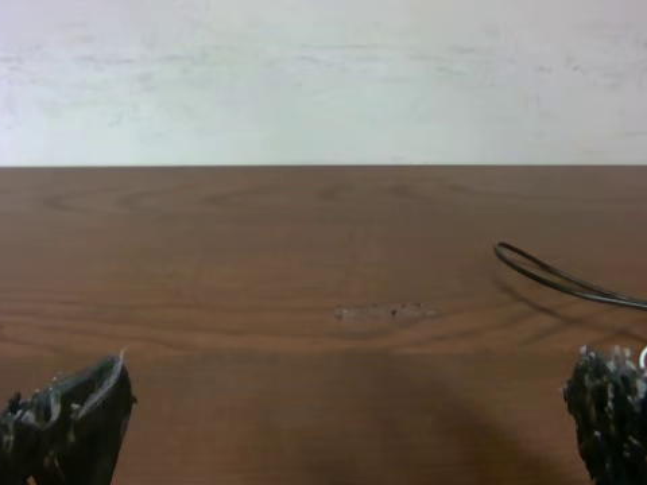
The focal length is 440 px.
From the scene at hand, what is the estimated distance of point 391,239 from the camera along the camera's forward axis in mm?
451

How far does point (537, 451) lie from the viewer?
9.97 inches

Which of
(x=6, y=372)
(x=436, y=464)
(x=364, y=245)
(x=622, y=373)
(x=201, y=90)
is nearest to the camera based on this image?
(x=622, y=373)

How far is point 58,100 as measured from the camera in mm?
589

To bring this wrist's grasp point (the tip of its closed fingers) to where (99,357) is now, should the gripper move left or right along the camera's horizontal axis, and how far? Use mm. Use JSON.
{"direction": "left", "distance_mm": 167}

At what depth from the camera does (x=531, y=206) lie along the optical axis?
50.6cm

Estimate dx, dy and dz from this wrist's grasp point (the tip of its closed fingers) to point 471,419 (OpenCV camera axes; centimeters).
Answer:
(9.0, 7.8, 17.8)

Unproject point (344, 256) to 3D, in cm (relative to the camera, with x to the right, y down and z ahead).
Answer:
(2.1, 1.4, 42.6)

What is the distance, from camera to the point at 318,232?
466mm

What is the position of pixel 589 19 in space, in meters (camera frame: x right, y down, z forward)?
(0.323, -0.271, 0.511)

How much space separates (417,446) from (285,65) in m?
0.47

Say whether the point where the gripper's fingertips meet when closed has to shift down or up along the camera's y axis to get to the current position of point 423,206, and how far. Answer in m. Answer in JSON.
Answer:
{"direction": "up", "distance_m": 0.076}

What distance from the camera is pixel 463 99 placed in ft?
1.87

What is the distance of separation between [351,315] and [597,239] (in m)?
0.29

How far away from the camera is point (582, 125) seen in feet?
1.91

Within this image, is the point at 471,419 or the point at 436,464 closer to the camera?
the point at 436,464

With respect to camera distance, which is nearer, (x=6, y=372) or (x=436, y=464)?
(x=436, y=464)

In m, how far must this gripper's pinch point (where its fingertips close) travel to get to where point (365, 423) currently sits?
0.20

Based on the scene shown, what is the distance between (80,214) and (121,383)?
0.48m

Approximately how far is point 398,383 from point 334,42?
0.42m

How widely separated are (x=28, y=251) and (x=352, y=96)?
16.07 inches

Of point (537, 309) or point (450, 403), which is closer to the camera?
point (450, 403)

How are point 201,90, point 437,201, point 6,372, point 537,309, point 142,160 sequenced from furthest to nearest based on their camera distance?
point 142,160 > point 201,90 > point 437,201 > point 537,309 > point 6,372

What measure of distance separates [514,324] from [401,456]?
5.99 inches

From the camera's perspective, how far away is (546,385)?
0.961 ft

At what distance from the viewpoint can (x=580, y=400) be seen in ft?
0.29

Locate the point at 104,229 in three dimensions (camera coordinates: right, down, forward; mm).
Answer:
(-233, -14, 475)
